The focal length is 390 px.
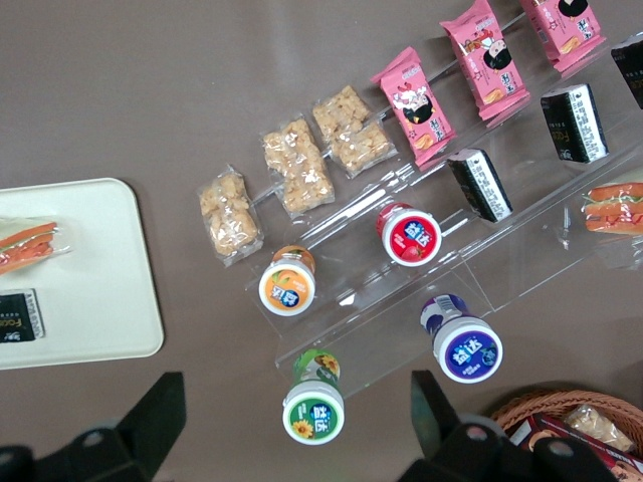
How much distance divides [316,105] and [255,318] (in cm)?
31.2

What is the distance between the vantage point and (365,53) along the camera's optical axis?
0.492 metres

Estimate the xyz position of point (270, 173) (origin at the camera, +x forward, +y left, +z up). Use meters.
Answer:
(0.517, 0.074, 0.091)

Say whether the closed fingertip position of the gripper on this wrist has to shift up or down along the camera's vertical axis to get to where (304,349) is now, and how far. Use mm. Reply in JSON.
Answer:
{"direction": "down", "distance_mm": 64}

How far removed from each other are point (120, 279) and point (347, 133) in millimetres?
385

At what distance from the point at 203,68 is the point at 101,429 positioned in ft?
1.621

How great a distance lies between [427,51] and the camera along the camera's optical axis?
489 mm

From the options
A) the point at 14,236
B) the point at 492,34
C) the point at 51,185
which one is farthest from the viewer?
the point at 51,185

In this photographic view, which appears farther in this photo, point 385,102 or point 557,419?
point 557,419

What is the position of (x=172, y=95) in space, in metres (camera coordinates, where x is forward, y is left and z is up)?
(0.507, 0.202, 0.192)

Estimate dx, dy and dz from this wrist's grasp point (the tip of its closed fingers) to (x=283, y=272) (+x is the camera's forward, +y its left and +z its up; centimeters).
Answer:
(22.2, 3.1, 2.3)

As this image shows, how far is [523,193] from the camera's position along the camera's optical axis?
522 mm

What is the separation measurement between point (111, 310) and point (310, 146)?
1.257 ft

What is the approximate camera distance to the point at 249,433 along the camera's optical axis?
2.006 feet

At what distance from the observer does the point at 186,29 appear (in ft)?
1.606

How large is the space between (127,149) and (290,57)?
0.252 m

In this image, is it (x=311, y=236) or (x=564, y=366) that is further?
(x=564, y=366)

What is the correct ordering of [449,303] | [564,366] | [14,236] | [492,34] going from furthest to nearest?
[564,366] → [14,236] → [492,34] → [449,303]

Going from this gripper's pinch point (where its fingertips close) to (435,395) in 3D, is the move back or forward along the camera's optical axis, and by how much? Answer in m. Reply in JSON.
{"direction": "back", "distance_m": 0.037}

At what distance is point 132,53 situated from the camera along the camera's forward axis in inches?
19.56

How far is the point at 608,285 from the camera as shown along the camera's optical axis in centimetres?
55.0

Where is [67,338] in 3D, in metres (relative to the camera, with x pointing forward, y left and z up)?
(0.578, 0.389, -0.147)

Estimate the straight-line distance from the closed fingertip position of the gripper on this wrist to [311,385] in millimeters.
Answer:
206

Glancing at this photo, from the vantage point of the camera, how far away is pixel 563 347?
57.2 centimetres

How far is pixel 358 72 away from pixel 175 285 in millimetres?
390

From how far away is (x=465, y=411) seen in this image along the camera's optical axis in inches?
23.52

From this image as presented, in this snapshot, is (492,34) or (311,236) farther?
(311,236)
